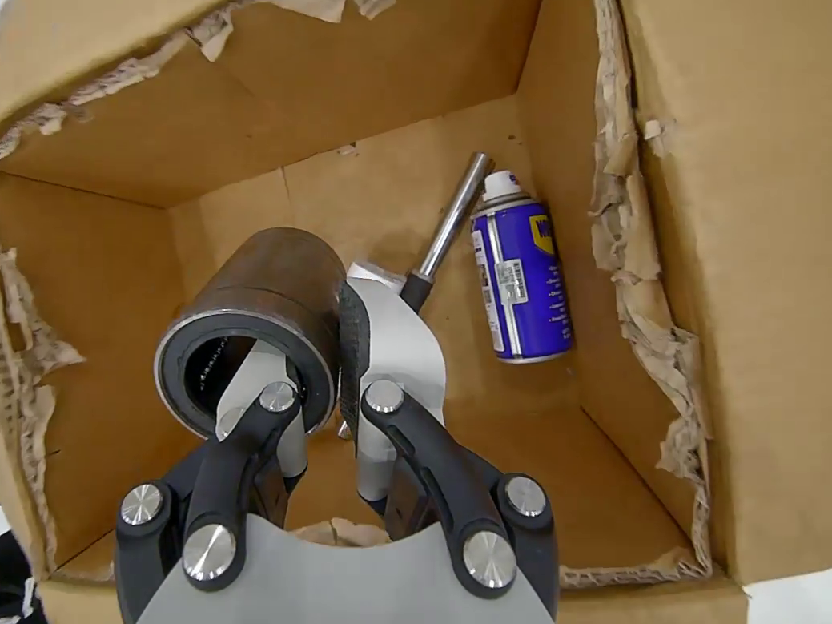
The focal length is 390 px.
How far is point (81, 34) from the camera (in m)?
0.16
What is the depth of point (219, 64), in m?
0.17
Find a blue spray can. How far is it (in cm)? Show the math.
Position in the image: (511, 227)
Edges: (499, 172), (537, 361)
Size in pixels = √((537 − 499)² + (361 − 172)²) = 193 px
Real size ≈ 10.3 cm
Depth = focal length × real size / size in pixels = 390 × 10.3 / 193 = 20.8 cm
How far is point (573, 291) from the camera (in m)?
0.20
